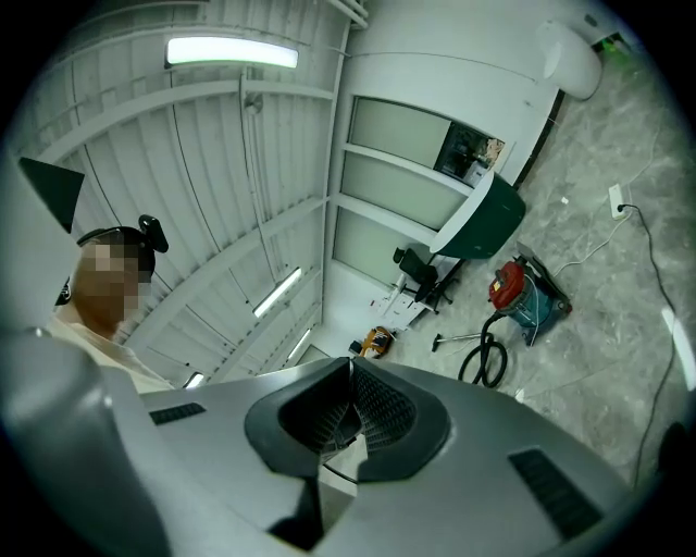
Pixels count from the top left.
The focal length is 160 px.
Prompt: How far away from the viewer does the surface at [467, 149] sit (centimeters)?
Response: Roughly 158.2cm

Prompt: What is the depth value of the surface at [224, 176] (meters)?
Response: Roughly 1.311m

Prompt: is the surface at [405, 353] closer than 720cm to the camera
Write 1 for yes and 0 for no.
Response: 1

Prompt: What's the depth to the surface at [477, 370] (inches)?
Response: Roughly 40.6in

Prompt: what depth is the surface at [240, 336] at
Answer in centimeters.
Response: Roughly 276.2cm

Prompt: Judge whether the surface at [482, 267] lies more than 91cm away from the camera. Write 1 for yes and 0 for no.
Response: 1

